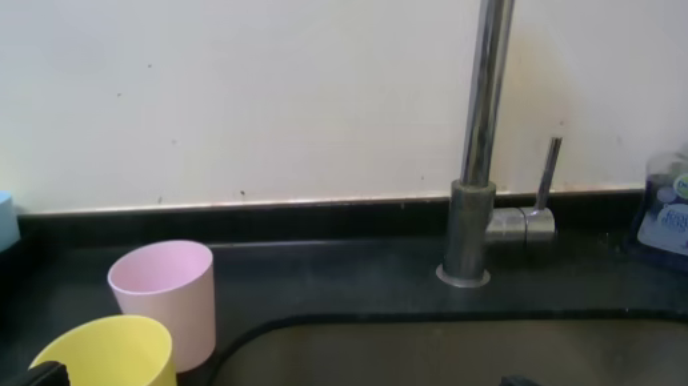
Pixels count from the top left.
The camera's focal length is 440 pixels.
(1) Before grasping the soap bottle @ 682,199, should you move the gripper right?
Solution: Yes
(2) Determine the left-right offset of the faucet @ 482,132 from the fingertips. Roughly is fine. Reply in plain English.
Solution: About 149mm right, I think.
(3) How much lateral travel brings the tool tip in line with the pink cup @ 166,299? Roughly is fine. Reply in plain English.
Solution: Roughly 81mm left for the pink cup @ 166,299.
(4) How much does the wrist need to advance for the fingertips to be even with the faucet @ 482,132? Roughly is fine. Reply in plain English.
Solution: The faucet @ 482,132 is 271mm ahead.
